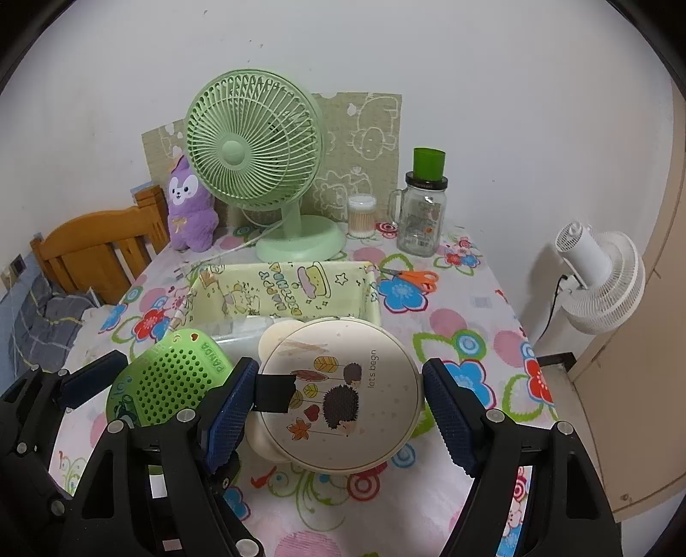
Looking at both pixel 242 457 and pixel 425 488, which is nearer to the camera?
pixel 425 488

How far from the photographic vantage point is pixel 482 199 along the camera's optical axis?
20.60 inches

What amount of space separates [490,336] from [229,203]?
431 mm

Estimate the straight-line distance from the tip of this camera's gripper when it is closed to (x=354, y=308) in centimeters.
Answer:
18.1

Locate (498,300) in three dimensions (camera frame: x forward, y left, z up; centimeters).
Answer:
(36.7, -25.0, -1.0)

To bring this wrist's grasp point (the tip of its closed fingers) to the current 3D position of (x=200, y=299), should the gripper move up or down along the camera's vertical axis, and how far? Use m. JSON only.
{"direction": "up", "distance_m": 0.030}

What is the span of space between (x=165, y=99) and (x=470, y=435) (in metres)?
0.710

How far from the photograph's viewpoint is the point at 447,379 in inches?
3.71

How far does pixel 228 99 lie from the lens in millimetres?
237

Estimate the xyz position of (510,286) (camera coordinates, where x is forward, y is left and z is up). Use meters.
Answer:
(0.679, -0.511, 0.022)

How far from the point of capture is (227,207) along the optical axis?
56.0 centimetres

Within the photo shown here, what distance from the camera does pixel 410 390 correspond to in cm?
10.7

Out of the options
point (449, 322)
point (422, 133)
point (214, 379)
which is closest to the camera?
point (214, 379)

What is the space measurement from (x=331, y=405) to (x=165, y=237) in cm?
66.5

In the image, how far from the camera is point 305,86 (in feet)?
1.275

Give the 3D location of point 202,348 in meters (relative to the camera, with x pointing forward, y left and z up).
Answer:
(0.132, 0.078, -0.031)

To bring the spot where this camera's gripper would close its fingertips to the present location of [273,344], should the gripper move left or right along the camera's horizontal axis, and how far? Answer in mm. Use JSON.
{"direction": "left", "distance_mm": 33}

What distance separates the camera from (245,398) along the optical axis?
0.096 m

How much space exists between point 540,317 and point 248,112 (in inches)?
40.51

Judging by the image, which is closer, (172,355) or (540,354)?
(172,355)

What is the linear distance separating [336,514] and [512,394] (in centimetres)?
23.1

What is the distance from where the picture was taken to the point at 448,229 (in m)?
0.538

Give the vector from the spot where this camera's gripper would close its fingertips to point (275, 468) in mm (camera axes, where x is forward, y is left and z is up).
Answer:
(75, 63, -129)

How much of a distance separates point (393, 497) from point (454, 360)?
17.5 cm

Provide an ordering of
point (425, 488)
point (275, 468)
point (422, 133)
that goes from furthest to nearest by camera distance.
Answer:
1. point (422, 133)
2. point (275, 468)
3. point (425, 488)

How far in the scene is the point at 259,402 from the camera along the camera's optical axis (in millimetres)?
104

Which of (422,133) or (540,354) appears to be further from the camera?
(540,354)
